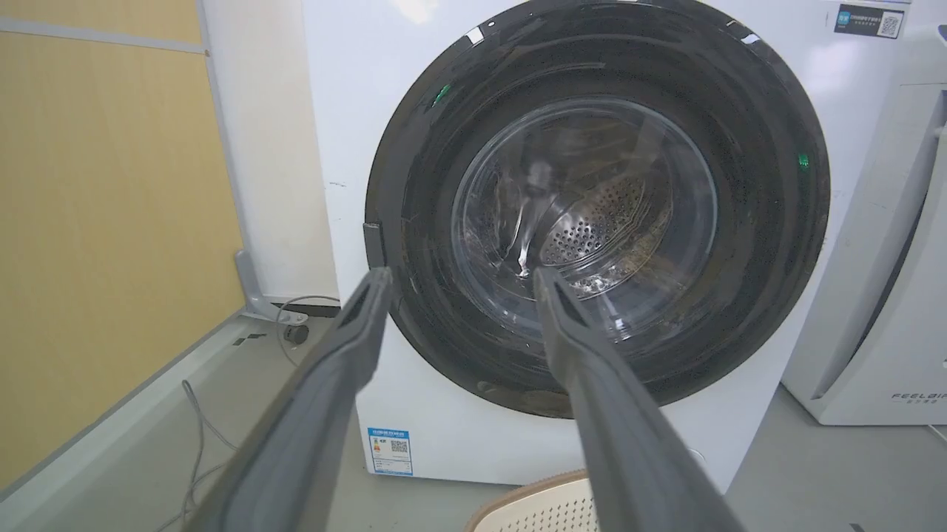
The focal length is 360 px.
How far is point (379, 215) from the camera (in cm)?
40.6
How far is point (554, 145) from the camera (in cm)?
41.4
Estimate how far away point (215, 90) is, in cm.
90.9
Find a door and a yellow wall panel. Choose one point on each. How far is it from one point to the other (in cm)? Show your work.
Door: at (754, 244), depth: about 37.9 cm
Yellow wall panel: at (95, 222), depth: about 65.9 cm
Offset in the image plane: about 101.9 cm
Depth offset = 65.9 - 37.9 = 28.0 cm
Distance = sqrt(offset in the image plane^2 + depth offset^2) = sqrt(101.9^2 + 28.0^2) = 105.7 cm
